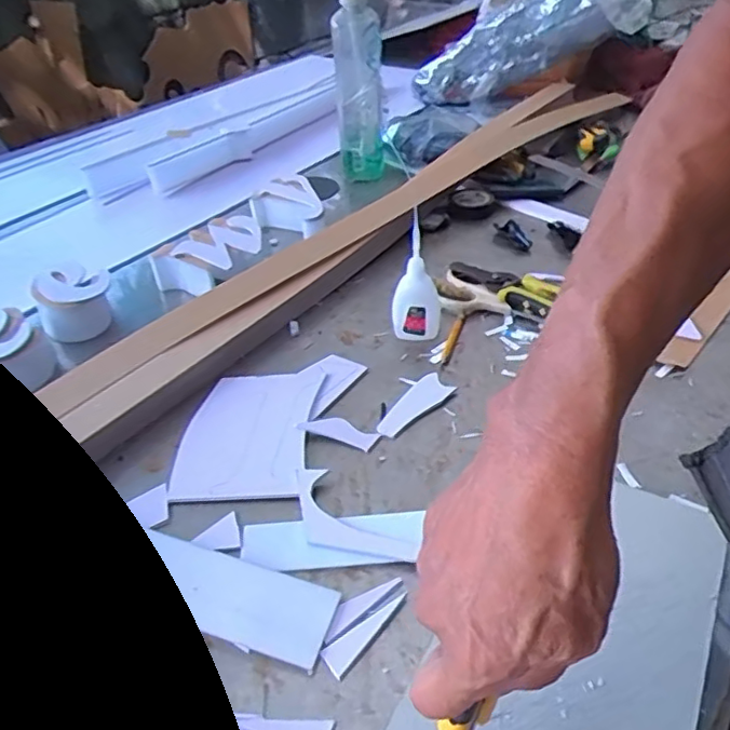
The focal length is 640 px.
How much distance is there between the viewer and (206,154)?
0.94 m

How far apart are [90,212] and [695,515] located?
0.81 m

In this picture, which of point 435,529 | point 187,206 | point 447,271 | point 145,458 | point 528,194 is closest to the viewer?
point 435,529

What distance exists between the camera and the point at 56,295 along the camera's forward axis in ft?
2.03

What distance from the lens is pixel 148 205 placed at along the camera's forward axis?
90.9 cm

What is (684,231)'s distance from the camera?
0.26 meters

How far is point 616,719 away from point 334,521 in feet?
0.66

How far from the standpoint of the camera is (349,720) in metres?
0.34

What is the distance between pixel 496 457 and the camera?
0.25 meters

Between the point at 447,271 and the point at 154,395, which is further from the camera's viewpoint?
the point at 447,271

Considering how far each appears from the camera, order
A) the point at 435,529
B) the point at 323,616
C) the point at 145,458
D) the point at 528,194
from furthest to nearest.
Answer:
the point at 528,194
the point at 145,458
the point at 323,616
the point at 435,529

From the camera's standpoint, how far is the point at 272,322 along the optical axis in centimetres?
62.1

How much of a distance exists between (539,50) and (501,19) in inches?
3.29

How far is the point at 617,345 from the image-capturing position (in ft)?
0.78

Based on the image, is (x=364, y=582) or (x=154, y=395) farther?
(x=154, y=395)

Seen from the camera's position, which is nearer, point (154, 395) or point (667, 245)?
point (667, 245)

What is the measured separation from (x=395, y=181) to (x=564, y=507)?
0.79 m

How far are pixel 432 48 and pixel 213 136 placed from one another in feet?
2.09

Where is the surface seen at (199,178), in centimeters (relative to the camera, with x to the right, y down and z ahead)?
(-24.5, -27.5, 94.2)

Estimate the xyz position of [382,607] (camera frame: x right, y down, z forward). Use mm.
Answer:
(11, 148, 389)

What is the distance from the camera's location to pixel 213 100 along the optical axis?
1249 millimetres

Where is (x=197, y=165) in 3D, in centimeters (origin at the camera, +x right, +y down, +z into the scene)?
(-24.5, -29.0, 93.0)

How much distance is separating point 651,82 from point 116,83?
4.552 feet
